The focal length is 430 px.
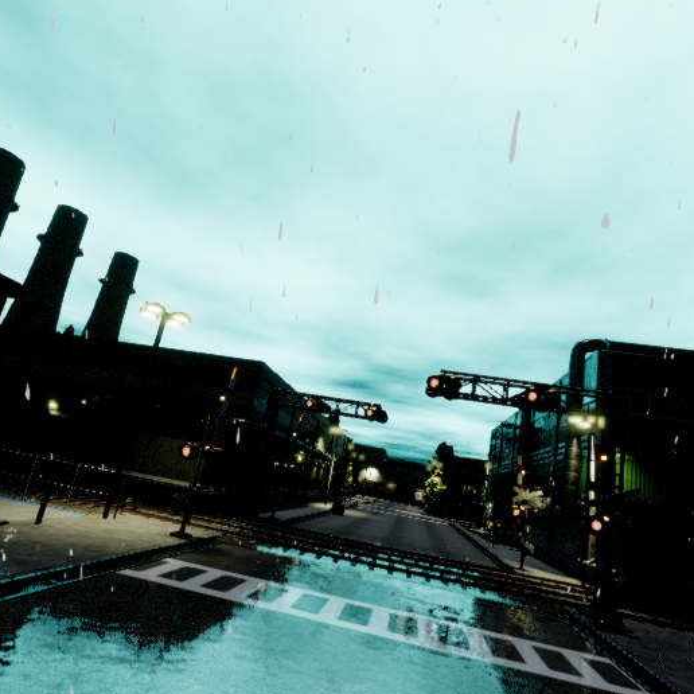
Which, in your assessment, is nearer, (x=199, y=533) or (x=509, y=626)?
(x=509, y=626)

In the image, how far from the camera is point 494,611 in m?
15.3

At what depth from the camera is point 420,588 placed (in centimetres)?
1700

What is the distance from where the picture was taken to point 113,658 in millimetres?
7265

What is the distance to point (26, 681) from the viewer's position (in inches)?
243

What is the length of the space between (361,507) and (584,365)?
47.5 metres

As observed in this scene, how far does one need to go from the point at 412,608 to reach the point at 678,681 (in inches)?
286

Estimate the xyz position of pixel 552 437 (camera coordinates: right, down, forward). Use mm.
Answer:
(17813, 8328, 36423)

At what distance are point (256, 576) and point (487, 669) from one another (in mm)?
8097

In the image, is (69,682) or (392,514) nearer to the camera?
(69,682)

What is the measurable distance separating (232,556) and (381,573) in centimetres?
646

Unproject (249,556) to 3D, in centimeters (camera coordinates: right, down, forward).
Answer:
(-407, 899, 1744)

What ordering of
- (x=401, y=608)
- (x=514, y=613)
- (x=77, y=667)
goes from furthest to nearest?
(x=514, y=613), (x=401, y=608), (x=77, y=667)

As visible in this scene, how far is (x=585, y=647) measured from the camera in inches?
502

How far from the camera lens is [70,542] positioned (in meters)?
13.6

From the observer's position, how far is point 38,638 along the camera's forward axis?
7.54 m

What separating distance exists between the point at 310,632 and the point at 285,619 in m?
0.95

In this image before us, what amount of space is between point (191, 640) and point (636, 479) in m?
27.8

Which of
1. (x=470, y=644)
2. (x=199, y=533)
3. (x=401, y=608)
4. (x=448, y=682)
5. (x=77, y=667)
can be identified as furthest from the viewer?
(x=199, y=533)

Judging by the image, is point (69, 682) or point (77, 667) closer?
point (69, 682)

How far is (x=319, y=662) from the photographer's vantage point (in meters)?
8.48

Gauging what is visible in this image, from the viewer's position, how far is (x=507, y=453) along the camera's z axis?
53.2 meters

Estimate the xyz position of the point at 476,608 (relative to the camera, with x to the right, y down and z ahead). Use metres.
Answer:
(4.88, 9.98, 15.28)
